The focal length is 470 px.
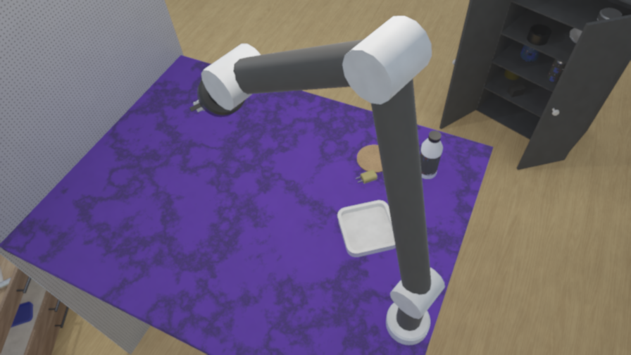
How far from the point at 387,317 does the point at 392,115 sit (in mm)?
575

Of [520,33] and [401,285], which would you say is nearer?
[401,285]

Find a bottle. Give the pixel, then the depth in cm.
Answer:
[431, 155], 115.2 cm

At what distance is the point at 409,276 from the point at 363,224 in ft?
1.24

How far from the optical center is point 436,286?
33.01 inches

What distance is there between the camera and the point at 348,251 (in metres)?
1.11

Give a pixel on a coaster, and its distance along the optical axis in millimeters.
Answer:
[370, 158], 1276 millimeters

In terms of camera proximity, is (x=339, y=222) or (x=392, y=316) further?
(x=339, y=222)

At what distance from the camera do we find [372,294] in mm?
1050

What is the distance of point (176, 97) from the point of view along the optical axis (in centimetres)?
146.6

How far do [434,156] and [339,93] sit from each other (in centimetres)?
167.2

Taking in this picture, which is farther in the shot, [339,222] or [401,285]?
[339,222]

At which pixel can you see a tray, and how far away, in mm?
(366, 228), 1148 mm

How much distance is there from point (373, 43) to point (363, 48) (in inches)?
0.52

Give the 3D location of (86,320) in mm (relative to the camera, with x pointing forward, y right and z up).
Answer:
(1589, -777, -485)

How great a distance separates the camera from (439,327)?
1.92 m

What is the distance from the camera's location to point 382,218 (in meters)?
1.16

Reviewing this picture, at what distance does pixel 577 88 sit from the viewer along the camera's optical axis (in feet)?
6.37

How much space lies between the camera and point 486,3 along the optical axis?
6.500ft

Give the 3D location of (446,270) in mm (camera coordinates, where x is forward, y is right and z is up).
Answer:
(1076, 302, -213)
